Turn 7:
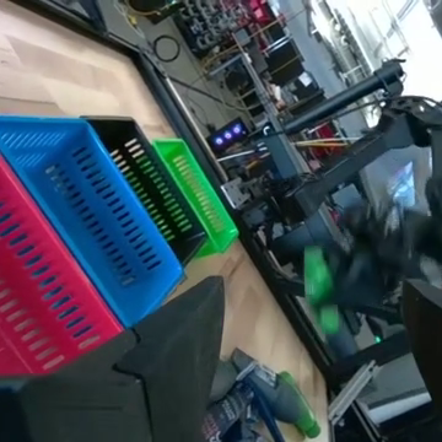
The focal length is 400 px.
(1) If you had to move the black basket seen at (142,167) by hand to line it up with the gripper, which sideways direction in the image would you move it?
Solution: right
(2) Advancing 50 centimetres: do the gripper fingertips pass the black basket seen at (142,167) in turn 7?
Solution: yes
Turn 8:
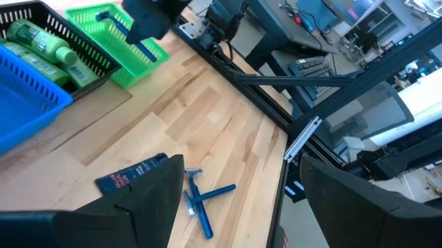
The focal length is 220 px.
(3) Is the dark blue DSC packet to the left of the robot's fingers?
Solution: yes
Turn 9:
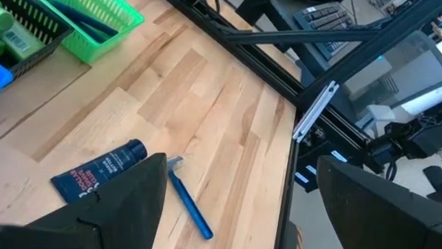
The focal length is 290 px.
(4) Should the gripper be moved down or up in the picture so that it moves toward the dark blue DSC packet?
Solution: down
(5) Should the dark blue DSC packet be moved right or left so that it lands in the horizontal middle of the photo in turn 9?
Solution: right
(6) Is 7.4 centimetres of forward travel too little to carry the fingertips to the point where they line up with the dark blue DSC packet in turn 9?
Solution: yes
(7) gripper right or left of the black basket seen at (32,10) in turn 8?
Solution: right
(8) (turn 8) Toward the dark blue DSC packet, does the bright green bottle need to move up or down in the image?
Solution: down
